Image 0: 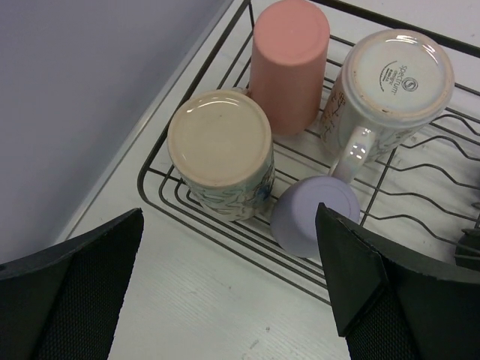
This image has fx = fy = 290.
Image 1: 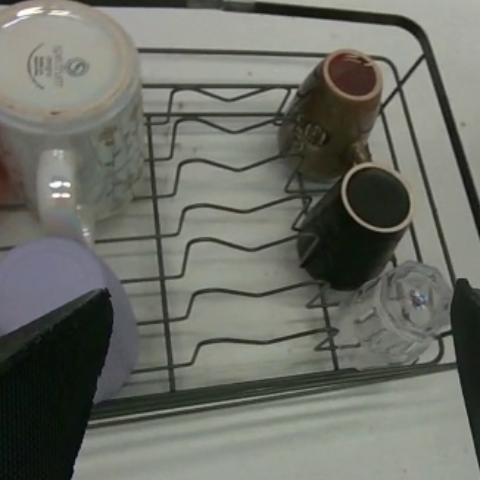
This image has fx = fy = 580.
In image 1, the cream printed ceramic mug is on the left.
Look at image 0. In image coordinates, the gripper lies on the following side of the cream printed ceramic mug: left.
